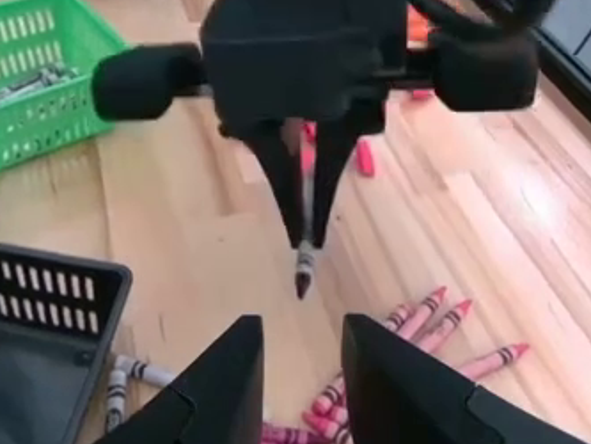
1. For this image, is the spot at (206, 126) less than 100 cm away from the camera? Return a boolean.
true
2. From where this photo was taken, how far away is the spot at (325, 89)?
roughly 19.4 cm
3. Say which is more distant from the camera: the spot at (529, 130) or the spot at (192, 142).
the spot at (529, 130)
4. Depth reading at the spot at (464, 338)?
roughly 32.9 cm
5. Please determine how far apart the spot at (325, 89) and the spot at (529, 130) are.
roughly 32.6 cm
6. What depth does the camera see the spot at (105, 128) at?
roughly 39.7 cm
7. I'd like the distance from the camera to the spot at (512, 423).
roughly 6.6 cm
8. Find the distance between the spot at (512, 423) and the spot at (192, 142).
roughly 36.2 cm
